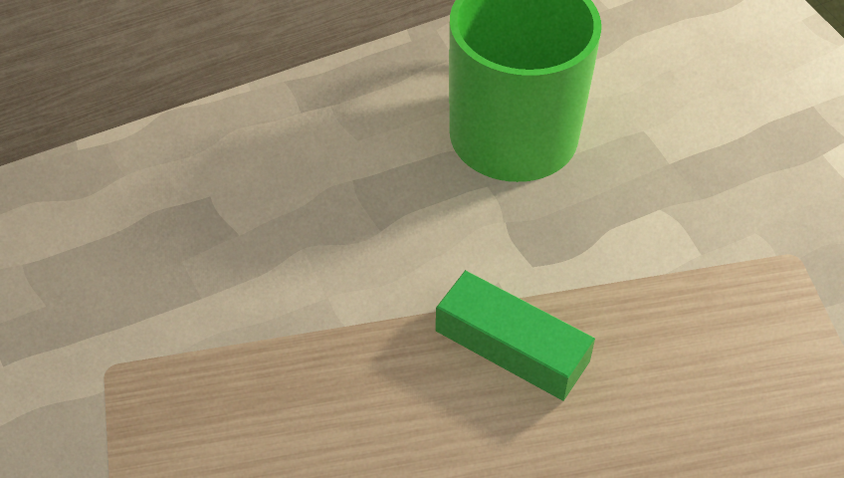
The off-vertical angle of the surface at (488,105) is 1 deg.
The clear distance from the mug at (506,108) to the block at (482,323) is 94 mm.
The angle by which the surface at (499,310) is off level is 0 deg.
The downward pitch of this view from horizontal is 52 deg.
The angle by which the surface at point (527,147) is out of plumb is 2 deg.
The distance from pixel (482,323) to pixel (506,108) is 135 mm.
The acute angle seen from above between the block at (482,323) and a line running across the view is 33 deg.
